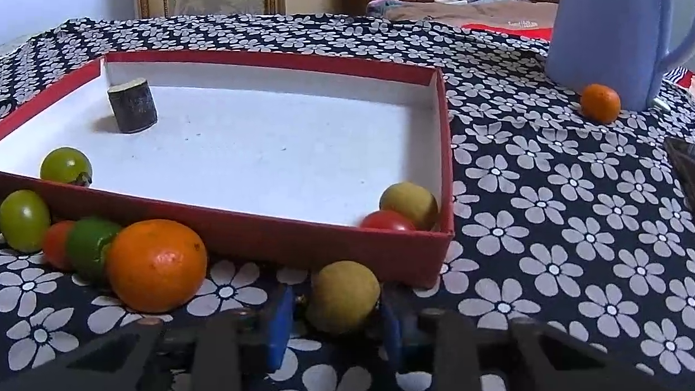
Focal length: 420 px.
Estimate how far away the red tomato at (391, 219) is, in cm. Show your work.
True size: about 2.1 cm
Opposite edges: (364, 218), (410, 221)
Size in pixels = sqrt((410 - 364)^2 + (221 - 218)^2) = 46 px
Depth = focal length * true size / size in pixels = 420 * 2.1 / 46 = 19.2 cm
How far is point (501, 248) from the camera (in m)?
0.201
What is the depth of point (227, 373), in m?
0.069
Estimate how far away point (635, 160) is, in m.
0.268
